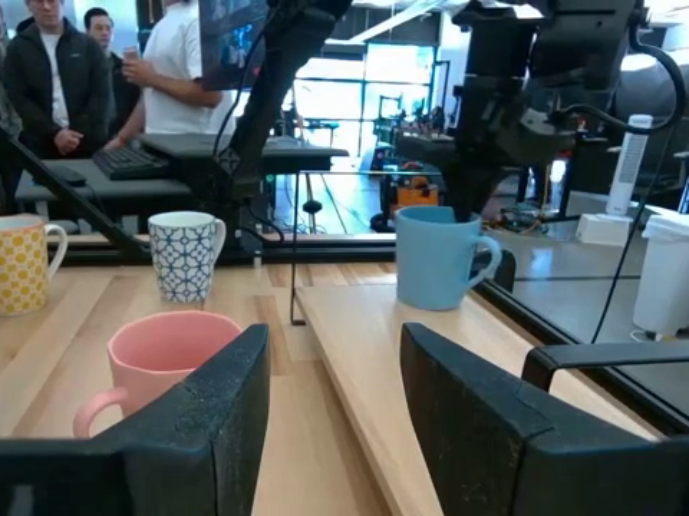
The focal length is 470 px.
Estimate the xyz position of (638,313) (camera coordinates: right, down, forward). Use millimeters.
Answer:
(1597, 303, 2685)

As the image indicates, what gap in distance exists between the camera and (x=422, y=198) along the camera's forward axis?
4.409m

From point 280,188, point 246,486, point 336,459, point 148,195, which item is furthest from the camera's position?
point 280,188

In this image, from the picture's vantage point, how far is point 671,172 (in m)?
4.617

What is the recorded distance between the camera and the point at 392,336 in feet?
1.470

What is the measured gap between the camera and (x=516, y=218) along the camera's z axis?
4739 millimetres

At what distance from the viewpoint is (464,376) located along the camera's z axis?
79 millimetres

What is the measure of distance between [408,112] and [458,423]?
5.236 metres

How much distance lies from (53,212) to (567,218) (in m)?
4.790

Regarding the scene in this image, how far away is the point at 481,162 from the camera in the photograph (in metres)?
0.483

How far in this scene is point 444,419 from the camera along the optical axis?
0.277ft

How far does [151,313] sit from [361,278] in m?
0.315

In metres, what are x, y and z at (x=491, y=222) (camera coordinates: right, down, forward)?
(1.429, -0.346, 4.702)

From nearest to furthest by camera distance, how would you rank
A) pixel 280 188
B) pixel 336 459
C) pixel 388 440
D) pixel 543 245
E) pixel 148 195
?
pixel 388 440
pixel 336 459
pixel 148 195
pixel 280 188
pixel 543 245

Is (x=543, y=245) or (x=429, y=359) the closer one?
(x=429, y=359)

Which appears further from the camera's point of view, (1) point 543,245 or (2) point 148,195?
(1) point 543,245

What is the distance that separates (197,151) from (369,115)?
4135mm

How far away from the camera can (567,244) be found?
4261 millimetres

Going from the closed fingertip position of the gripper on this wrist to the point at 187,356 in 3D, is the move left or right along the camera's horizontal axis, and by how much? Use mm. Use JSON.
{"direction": "left", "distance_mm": 117}

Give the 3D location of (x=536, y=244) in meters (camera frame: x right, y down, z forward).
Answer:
(1.647, -0.118, 4.185)

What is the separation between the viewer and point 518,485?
0.063 m

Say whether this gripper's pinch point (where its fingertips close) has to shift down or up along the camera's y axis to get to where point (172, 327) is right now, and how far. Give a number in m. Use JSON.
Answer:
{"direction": "down", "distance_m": 0.033}

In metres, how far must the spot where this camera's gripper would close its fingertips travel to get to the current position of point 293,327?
0.445

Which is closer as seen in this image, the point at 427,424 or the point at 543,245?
the point at 427,424

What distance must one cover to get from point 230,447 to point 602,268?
407.0 cm

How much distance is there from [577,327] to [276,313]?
2.426 meters

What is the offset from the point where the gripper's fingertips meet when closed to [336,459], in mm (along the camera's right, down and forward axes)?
(-6, 131, 233)
